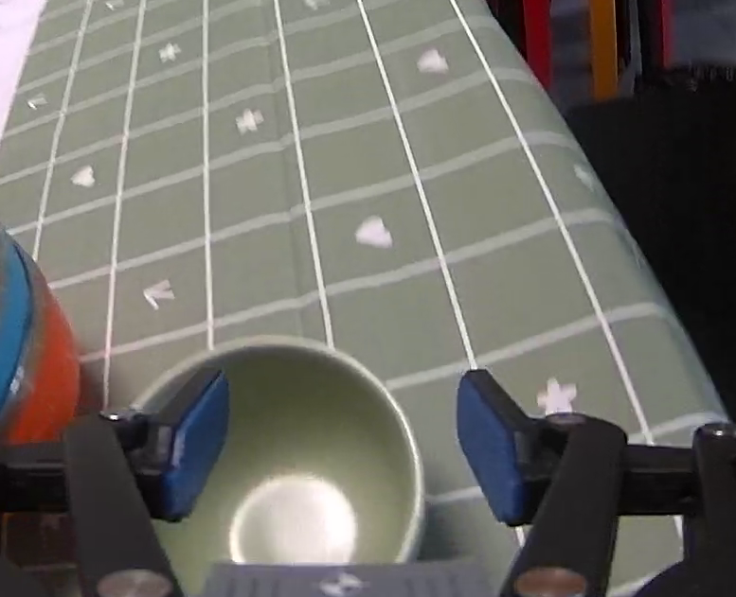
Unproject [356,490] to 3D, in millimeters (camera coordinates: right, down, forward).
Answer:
(-3, 62, 224)

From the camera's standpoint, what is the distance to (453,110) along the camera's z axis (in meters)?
0.324

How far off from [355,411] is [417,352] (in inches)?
2.27

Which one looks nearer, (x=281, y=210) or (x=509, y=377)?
(x=509, y=377)

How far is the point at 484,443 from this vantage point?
0.357 ft

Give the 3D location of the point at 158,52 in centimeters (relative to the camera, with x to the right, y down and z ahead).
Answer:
(-13.2, -15.3, 41.5)

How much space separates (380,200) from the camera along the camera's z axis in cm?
30.6

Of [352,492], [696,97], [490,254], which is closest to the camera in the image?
[352,492]

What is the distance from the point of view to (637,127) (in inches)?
27.13

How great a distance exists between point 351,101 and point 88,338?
0.563 ft

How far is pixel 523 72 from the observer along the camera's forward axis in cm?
33.1

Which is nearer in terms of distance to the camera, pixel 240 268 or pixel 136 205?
pixel 240 268

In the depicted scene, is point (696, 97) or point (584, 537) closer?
point (584, 537)

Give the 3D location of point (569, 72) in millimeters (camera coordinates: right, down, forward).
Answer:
(395, -431, 1290)

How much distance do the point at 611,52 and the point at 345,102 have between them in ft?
2.554

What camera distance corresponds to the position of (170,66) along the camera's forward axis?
402 mm

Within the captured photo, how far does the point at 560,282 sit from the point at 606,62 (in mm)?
856

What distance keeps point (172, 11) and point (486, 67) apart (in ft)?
0.770

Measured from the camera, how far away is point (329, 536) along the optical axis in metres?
0.223

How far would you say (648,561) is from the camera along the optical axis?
0.646 feet

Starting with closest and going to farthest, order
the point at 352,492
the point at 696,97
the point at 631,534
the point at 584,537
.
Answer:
the point at 584,537, the point at 631,534, the point at 352,492, the point at 696,97

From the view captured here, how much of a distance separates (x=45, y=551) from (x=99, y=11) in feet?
1.284

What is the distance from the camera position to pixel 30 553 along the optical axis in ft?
0.801
